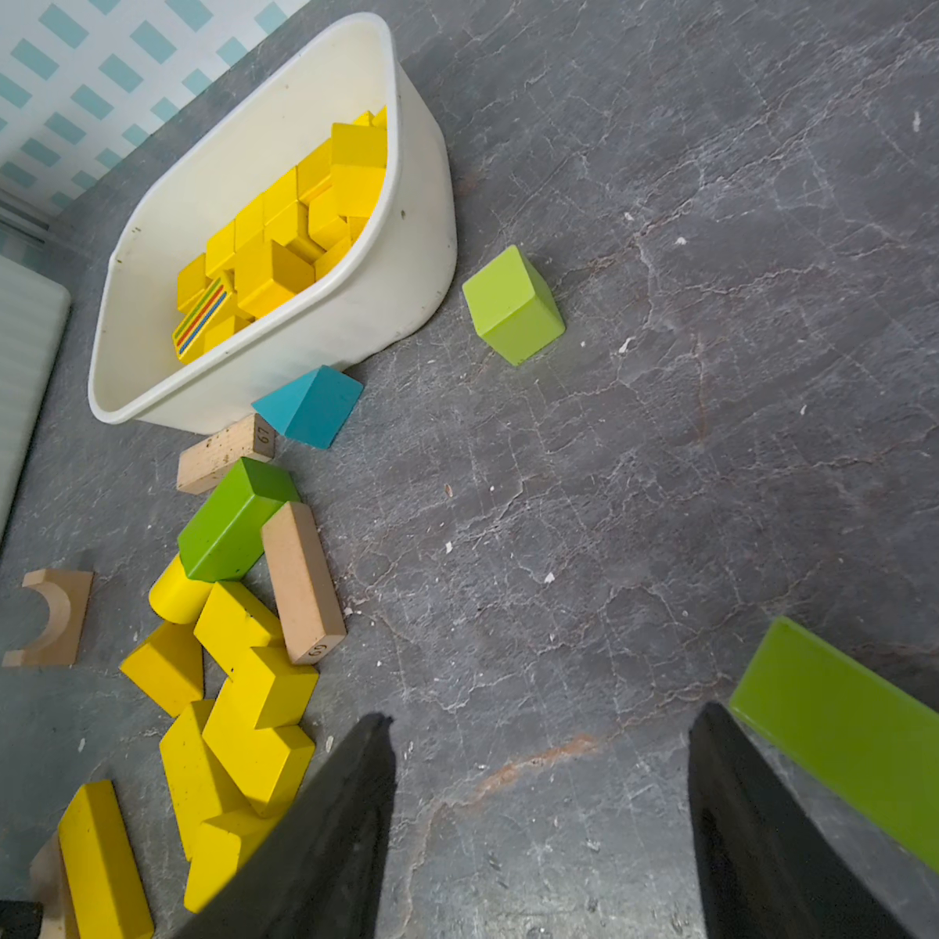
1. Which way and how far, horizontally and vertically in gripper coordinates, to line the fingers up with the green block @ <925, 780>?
right 9.0 cm, down 2.9 cm
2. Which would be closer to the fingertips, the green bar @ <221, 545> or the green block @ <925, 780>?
the green block
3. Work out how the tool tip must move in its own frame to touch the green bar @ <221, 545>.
left 16.9 cm, down 7.7 cm, forward 16.6 cm
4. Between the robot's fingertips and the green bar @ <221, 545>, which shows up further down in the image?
the robot's fingertips
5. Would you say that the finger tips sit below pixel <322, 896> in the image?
no
